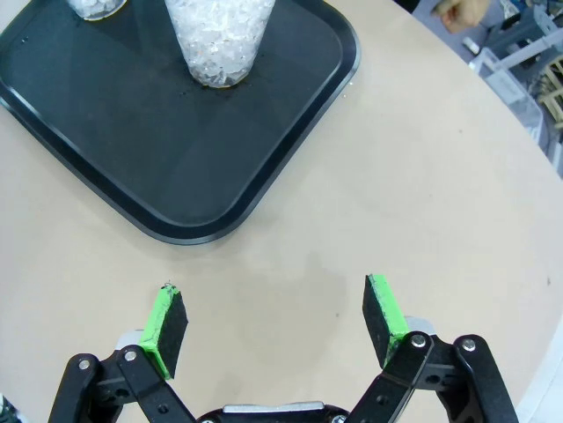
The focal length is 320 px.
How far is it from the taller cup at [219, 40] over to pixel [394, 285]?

Around 24.5 cm.

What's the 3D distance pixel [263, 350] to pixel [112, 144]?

Around 21.4 cm.

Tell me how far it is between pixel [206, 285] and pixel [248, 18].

Around 19.6 cm.

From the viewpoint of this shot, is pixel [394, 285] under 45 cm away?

Yes.

